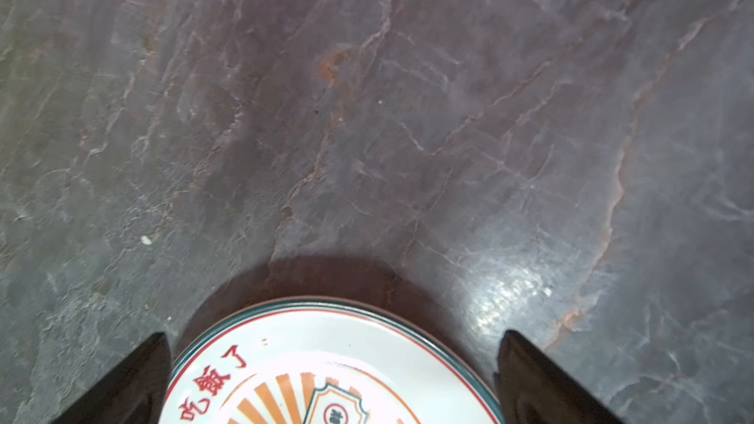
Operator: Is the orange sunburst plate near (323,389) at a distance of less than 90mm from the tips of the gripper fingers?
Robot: yes
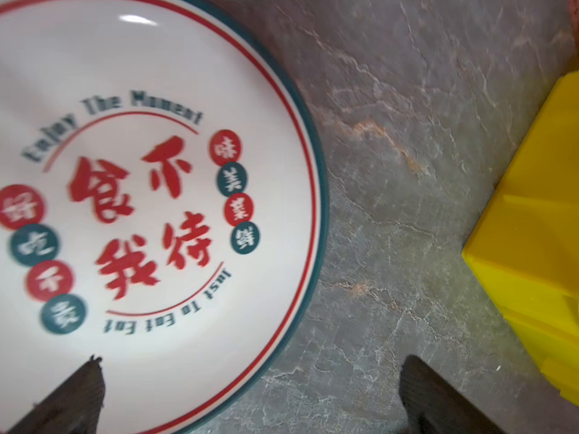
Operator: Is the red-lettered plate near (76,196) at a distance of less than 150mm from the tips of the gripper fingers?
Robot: yes
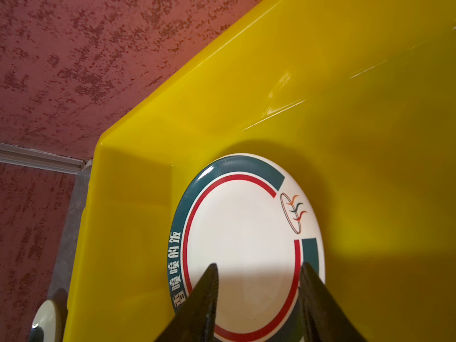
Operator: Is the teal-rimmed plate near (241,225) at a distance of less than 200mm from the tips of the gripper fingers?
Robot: yes
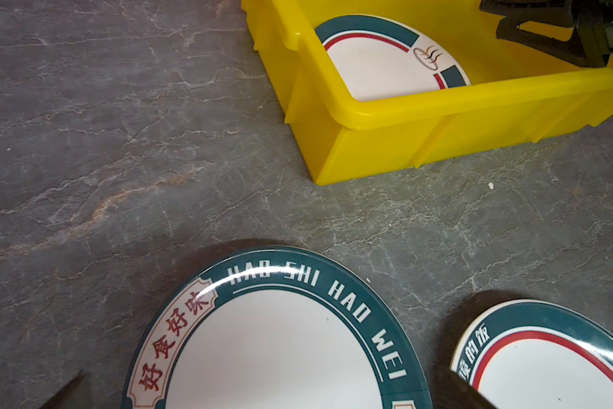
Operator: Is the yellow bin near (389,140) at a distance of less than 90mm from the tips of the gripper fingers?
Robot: no
